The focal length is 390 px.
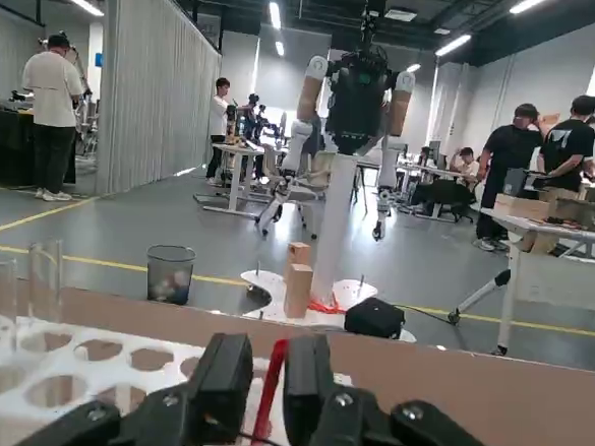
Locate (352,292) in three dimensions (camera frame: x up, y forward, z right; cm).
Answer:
(-41.7, 236.6, 33.0)

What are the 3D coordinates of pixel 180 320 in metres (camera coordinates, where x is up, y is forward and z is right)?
(-0.110, 0.438, -0.131)

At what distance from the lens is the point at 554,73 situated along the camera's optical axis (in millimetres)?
5929

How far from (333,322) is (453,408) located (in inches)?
62.69

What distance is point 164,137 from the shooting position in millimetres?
5964

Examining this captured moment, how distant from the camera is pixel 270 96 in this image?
22.856ft

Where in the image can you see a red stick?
[265,401]

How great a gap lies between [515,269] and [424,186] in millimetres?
4807

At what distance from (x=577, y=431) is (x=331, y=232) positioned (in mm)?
1716

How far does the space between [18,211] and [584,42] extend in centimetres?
717.4

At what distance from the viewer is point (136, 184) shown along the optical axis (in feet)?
17.080

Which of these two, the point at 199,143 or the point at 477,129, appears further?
the point at 199,143

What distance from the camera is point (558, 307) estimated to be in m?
3.094

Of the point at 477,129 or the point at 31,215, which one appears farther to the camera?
the point at 477,129

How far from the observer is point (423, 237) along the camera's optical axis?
489.4 centimetres

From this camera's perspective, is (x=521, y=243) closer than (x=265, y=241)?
Yes

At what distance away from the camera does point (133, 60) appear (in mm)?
4628

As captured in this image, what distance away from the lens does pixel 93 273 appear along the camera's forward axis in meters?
2.348
